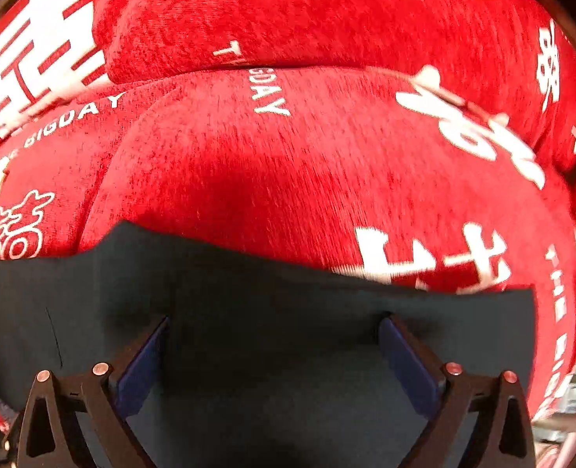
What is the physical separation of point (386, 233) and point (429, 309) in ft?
0.200

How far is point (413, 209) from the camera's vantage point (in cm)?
16.9

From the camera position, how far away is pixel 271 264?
0.390 ft

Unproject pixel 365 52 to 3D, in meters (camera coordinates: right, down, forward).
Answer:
(0.095, -0.220, 0.217)

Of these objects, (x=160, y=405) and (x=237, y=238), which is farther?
(x=237, y=238)

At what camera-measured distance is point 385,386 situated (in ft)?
0.331

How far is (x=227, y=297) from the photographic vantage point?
0.364ft

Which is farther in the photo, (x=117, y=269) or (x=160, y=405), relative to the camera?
(x=117, y=269)

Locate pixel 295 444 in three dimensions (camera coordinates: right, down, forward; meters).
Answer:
(0.005, 0.106, 0.087)

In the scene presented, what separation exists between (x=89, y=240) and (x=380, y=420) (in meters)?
0.252

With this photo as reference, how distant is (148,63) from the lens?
0.702 ft

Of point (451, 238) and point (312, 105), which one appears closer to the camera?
point (451, 238)

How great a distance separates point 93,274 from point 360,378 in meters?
0.166

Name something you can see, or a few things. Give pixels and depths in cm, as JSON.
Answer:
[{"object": "red sofa cover", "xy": [282, 178], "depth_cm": 17.1}, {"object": "black cloth", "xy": [263, 373], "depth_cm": 10.2}]

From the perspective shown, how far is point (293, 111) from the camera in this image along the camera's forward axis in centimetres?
21.2

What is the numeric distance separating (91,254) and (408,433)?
8.93 inches

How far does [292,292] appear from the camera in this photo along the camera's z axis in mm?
114

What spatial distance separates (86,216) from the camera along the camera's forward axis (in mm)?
176
